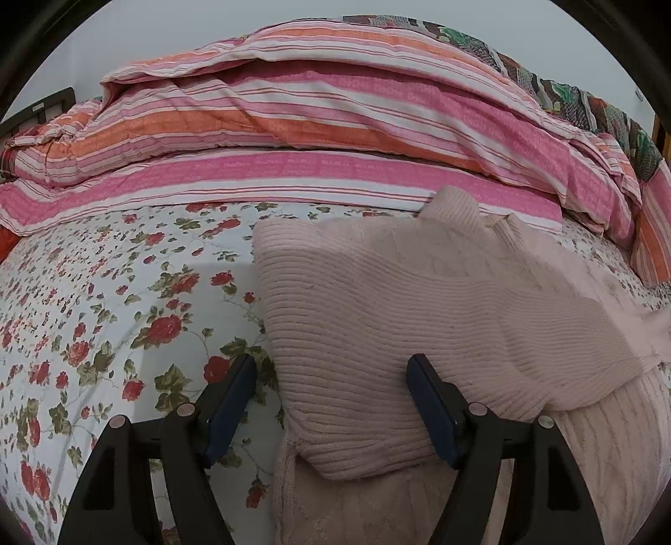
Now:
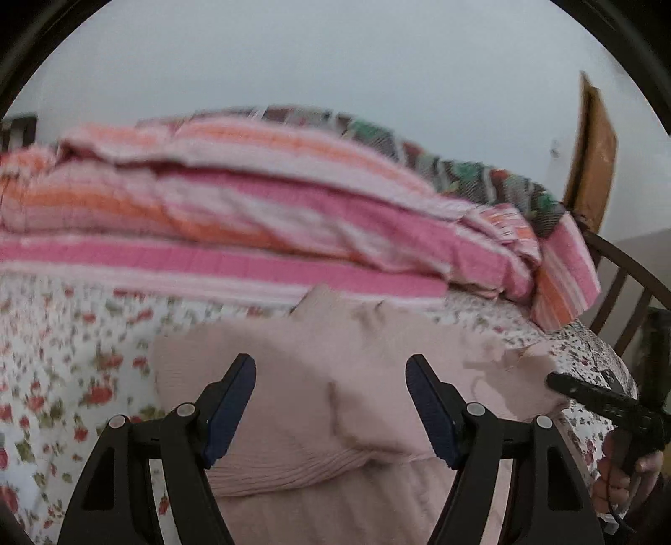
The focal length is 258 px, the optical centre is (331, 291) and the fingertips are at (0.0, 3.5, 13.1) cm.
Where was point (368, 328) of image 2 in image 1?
[504, 239]
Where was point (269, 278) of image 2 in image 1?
[383, 180]
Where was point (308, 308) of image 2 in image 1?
[437, 210]
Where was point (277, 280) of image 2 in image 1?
[393, 181]
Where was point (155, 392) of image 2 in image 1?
[246, 318]
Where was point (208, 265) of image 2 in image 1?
[306, 167]
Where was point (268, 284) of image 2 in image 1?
[383, 185]
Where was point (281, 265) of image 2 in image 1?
[393, 167]
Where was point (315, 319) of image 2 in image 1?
[448, 222]
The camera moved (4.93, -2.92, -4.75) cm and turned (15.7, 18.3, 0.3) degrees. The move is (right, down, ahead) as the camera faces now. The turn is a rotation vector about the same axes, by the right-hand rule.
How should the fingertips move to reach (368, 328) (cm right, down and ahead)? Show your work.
Match in image 1: (504, 239)
Lens distortion: too large to triangulate
Estimated depth ≈ 29.2 cm
Right of the camera ≈ 4.3 cm
Down from the camera ≈ 4.3 cm
Offset = (right, down, depth) - fingertips = (4.3, 4.3, 29.2) - (0.0, 3.5, 13.1) = (4.3, 0.8, 16.1) cm
Between the fingers? no
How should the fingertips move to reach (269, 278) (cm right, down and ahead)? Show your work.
Match in image 1: (383, 180)
Lens distortion: too large to triangulate
Estimated depth ≈ 33.3 cm
Right of the camera ≈ -8.3 cm
Down from the camera ≈ -1.6 cm
Offset = (right, down, depth) - fingertips = (-8.3, -1.6, 33.3) - (0.0, 3.5, 13.1) = (-8.3, -5.1, 20.2) cm
Between the fingers? no
